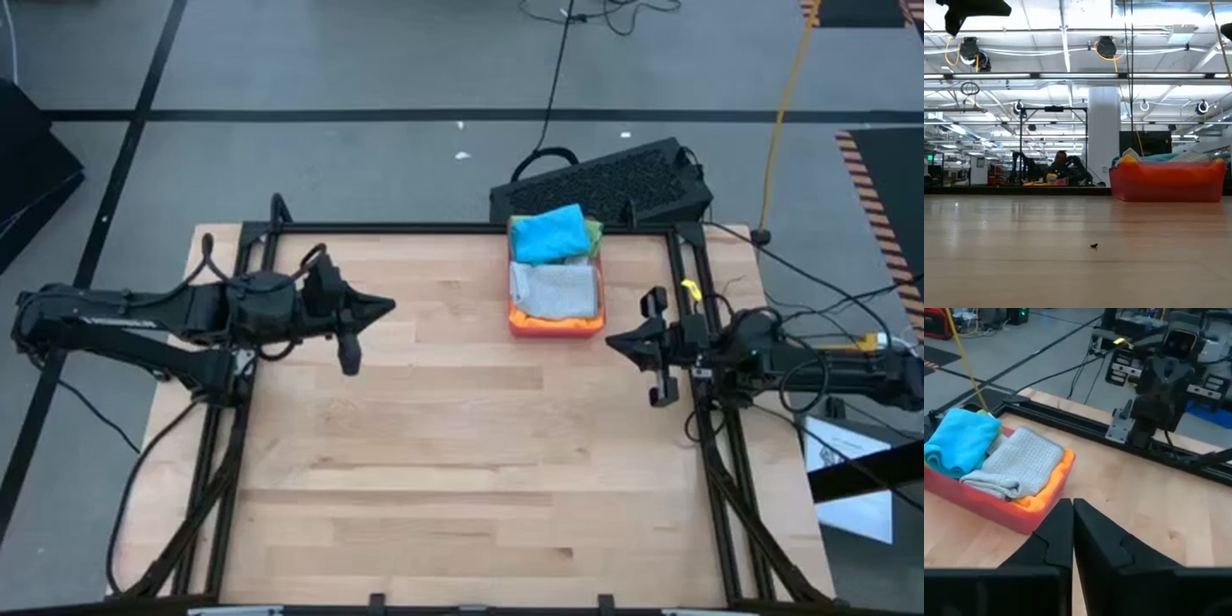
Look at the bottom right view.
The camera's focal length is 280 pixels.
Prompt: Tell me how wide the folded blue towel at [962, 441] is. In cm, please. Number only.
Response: 10.3

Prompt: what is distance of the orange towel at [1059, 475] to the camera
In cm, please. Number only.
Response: 50.0

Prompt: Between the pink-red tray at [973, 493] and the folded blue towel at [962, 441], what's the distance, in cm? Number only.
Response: 10.6

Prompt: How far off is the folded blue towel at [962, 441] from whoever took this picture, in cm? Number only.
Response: 49.5

